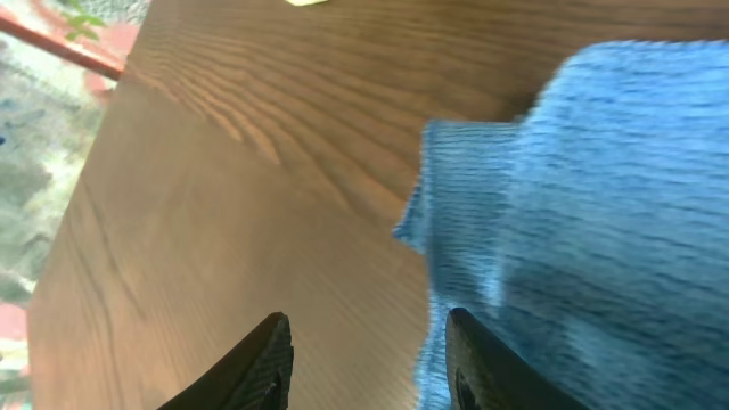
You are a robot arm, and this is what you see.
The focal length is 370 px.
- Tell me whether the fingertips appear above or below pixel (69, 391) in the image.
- Above
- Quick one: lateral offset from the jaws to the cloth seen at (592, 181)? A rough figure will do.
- Right: 0.06m
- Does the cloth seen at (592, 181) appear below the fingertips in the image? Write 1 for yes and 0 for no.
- 0
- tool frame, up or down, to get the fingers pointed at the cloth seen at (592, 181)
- Up
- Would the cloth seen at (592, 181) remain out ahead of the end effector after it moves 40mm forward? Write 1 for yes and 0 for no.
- 0
